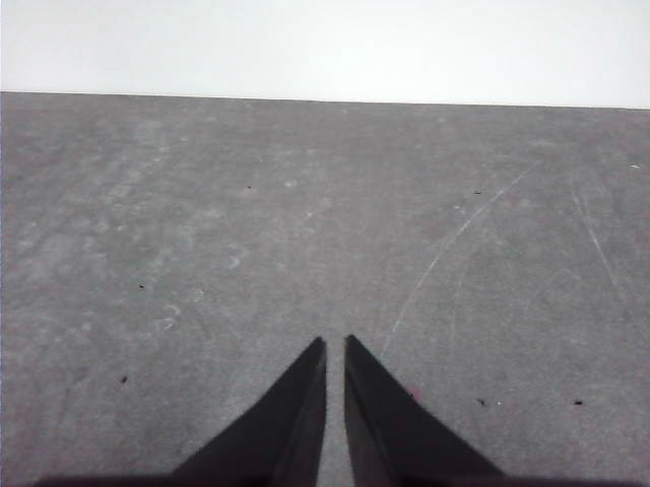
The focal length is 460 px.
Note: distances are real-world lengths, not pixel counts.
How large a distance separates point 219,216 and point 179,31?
1.212 feet

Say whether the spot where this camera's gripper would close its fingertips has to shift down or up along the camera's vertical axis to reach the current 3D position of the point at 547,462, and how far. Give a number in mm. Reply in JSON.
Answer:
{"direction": "down", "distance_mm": 77}

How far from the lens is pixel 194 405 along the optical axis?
24.3 centimetres

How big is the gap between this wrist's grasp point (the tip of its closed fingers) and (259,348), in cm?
16.6

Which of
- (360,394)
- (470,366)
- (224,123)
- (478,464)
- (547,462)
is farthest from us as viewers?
(224,123)

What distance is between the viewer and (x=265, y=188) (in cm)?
45.3

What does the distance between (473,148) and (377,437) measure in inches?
20.71

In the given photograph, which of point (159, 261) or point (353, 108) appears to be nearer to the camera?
point (159, 261)

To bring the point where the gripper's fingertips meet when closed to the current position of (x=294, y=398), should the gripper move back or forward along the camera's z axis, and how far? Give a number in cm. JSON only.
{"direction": "back", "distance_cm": 3.5}

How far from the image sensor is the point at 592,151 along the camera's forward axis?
0.56 metres

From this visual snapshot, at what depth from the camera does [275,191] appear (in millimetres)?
450

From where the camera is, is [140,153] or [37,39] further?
[37,39]

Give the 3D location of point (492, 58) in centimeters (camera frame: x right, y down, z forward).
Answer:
(22.4, -26.0, 64.9)

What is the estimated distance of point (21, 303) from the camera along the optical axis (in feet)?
1.00

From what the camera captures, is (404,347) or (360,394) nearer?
(360,394)

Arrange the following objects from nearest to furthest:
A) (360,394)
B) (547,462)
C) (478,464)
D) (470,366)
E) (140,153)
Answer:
(478,464) → (360,394) → (547,462) → (470,366) → (140,153)

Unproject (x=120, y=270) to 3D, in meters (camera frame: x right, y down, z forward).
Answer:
(-0.156, 0.021, 0.337)

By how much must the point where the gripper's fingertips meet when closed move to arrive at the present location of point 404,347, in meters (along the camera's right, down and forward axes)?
(0.043, 0.035, 0.159)

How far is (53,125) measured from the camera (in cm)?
57.8

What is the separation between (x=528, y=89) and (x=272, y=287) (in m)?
0.54

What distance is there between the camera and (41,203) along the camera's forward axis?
16.32 inches

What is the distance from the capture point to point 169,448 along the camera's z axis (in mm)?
223

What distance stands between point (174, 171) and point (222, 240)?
0.483ft

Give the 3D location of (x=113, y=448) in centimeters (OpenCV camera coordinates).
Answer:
(-10.6, 10.0, 22.1)

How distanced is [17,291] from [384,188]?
318mm

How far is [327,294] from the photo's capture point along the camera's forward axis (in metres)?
0.32

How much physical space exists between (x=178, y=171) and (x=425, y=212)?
0.842 ft
